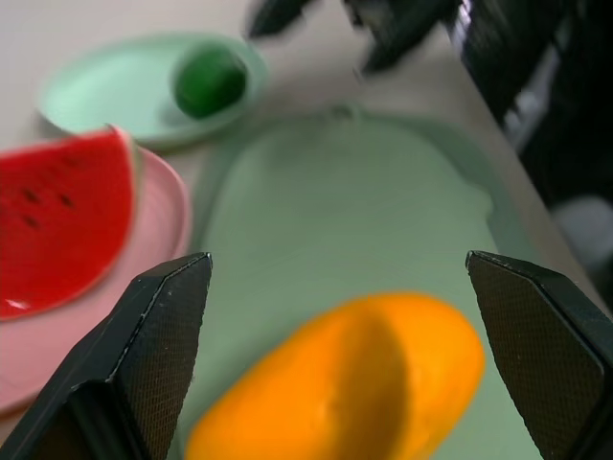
Check: the blurred mango at <345, 382> nearer than 20 cm to camera? True or false?
Answer: True
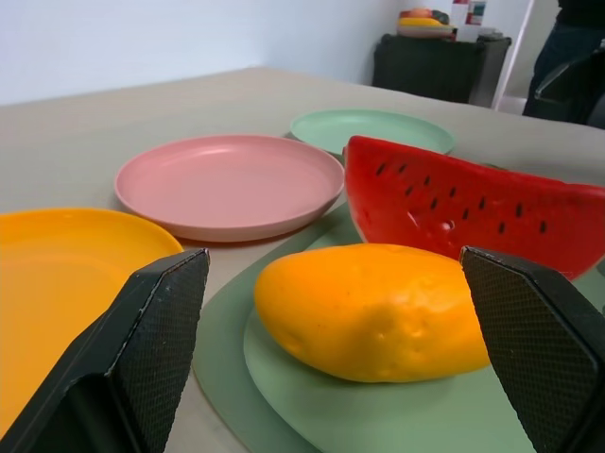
Check: point <501, 241> nearer than 10 cm to camera? True or false?
Answer: False
